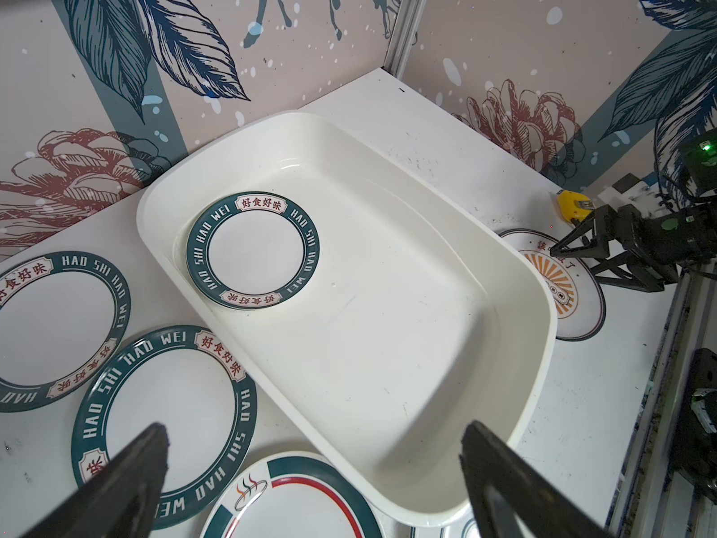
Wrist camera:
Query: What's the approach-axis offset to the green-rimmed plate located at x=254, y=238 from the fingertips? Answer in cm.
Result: The green-rimmed plate located at x=254, y=238 is 34 cm ahead.
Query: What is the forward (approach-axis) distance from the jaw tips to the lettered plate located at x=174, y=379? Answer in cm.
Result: Roughly 19 cm ahead of the tips.
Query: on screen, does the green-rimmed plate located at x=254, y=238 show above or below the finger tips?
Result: In the photo, the green-rimmed plate located at x=254, y=238 is above the finger tips.
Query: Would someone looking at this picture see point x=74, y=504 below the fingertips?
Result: Yes.
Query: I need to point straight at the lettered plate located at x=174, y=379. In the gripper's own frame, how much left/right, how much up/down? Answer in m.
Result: The gripper should go 0.16 m left and 0.18 m down.
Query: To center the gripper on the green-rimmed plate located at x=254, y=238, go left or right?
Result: I'm going with left.
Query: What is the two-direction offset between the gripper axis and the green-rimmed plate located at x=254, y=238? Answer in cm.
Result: It's 9 cm left and 8 cm down.
